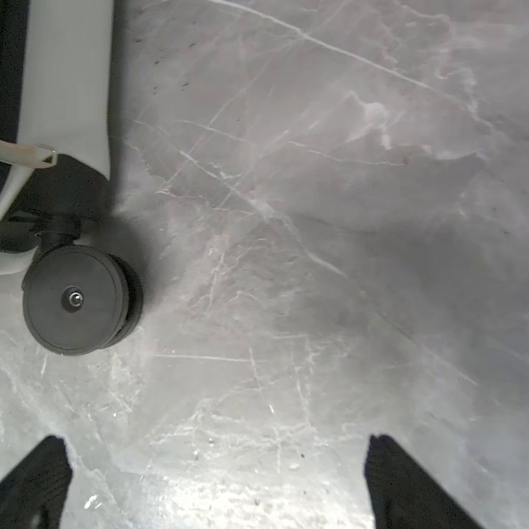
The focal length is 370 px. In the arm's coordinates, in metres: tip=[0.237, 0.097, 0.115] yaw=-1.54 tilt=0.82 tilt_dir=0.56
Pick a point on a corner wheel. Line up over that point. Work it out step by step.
Corner wheel: pixel (79, 299)
Spot straight below the gripper: (309, 394)
Offset right in the picture: about -0.104 m
Offset up in the picture: about 0.044 m
Picture right, in the arm's axes = (cos(yaw), sin(yaw)) = (cos(-1.54), sin(-1.54)) = (0.031, -1.000)
Picture up, in the arm's axes = (-sin(yaw), cos(yaw)) = (1.000, 0.031)
Move = offset right * picture right + offset up * picture up = -0.104 * (0.031, -1.000) + 0.044 * (1.000, 0.031) = (0.041, 0.105) m
Goal = tip + move = (0.237, 0.097) + (0.041, 0.105) = (0.278, 0.202) m
Length of the move = sqrt(0.041^2 + 0.105^2) = 0.113 m
Lined up already (within 0.02 m)? 0.113 >= 0.02, so no
